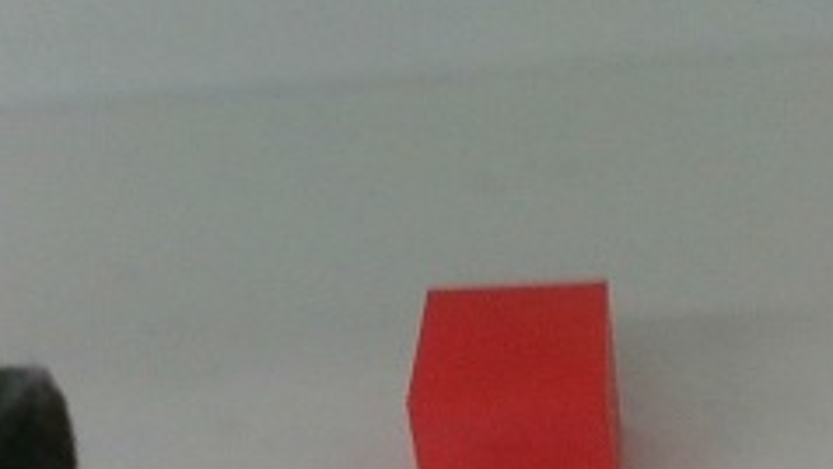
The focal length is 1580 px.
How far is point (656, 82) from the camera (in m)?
0.649
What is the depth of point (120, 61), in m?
0.684
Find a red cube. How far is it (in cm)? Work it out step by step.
Position in the image: (512, 418)
Edges: (411, 423), (618, 415)
Span in pixels = √((618 - 411)² + (423 - 415)²) = 207 px
Physical span ≈ 5.0 cm
Depth = focal length × physical span / span in pixels = 1580 × 5.0 / 207 = 38.2 cm
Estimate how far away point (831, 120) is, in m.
0.605
